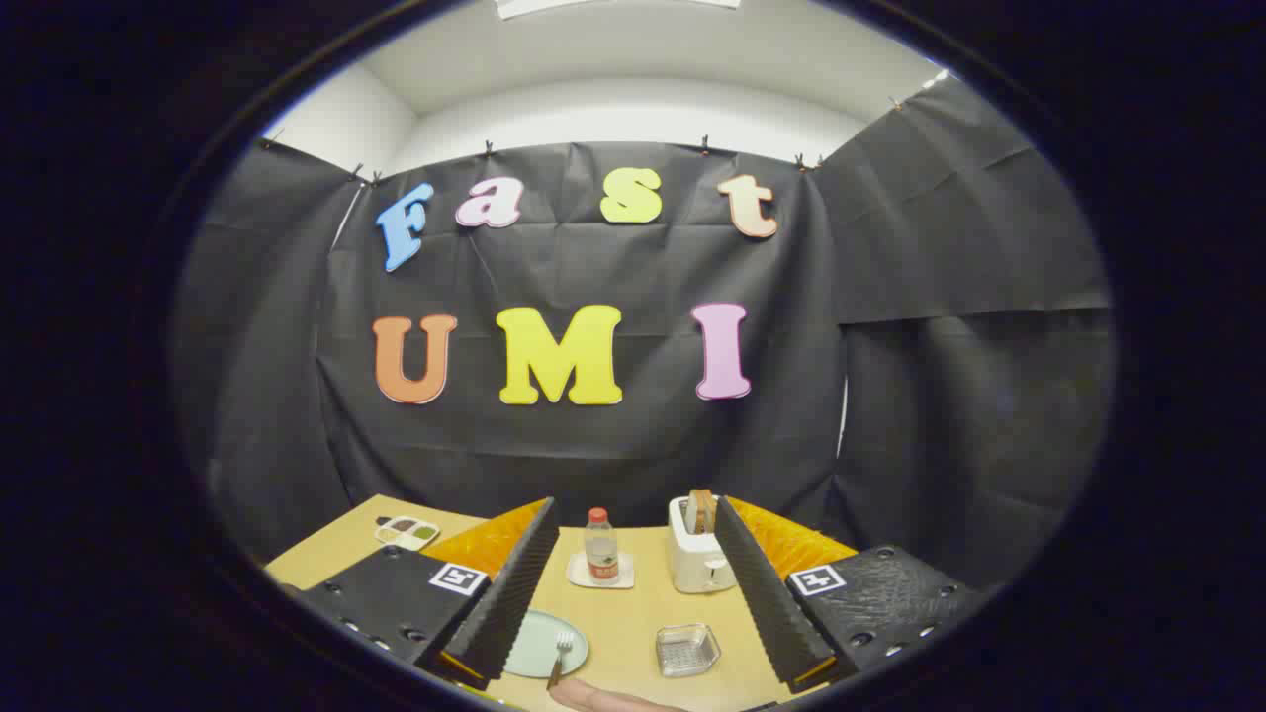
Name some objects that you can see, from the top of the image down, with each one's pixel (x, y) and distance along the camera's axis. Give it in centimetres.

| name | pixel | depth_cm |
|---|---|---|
| orange letter | [745, 196] | 91.9 |
| yellow letter | [631, 198] | 90.8 |
| pink letter | [494, 203] | 86.1 |
| blue letter | [396, 222] | 81.1 |
| yellow letter | [586, 347] | 87.1 |
| pink letter | [723, 378] | 88.0 |
| orange letter | [392, 382] | 79.6 |
| bread slice | [701, 505] | 51.9 |
| bottle with red cap | [599, 536] | 45.6 |
| white toaster | [698, 564] | 41.8 |
| white tray | [578, 573] | 51.5 |

